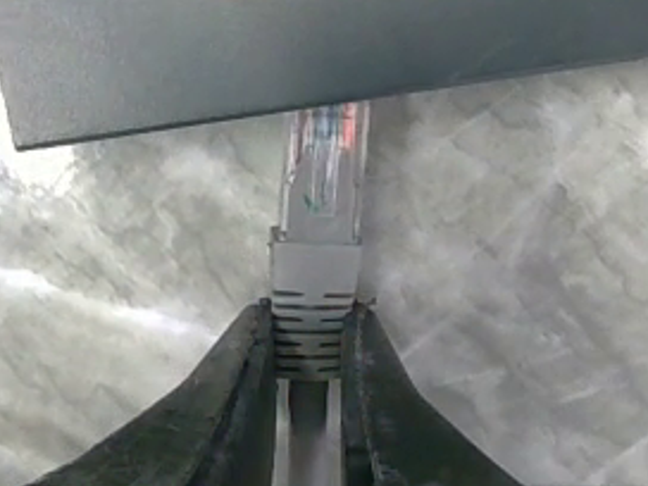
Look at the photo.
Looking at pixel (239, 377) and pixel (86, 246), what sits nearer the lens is pixel (239, 377).
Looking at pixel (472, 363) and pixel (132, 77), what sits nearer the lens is pixel (132, 77).
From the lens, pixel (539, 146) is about 147 millimetres away.
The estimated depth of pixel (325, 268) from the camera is 146 millimetres.
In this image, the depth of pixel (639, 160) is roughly 147 millimetres.
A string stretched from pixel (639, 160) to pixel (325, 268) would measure 53 millimetres.
